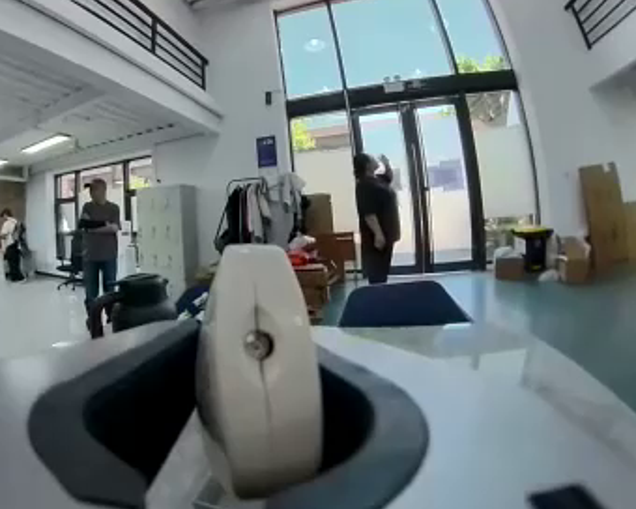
how far behind point (139, 279), depth-wise, is point (371, 100)? Use meters.
3.40 m.
Given 7.1 m, is point (266, 77) nearer the camera than that? (yes/no)
Yes.
Camera distance of point (416, 319)? Use meters.
0.87 m.
Looking at this photo, what's the depth of point (476, 261)? Use meters.
4.14 m.
So how far away from us is point (178, 174) in this picture? Use meters.
4.19 m.
Could you work out the distance between point (476, 261) and point (266, 77)? Use meters.
4.12 m.
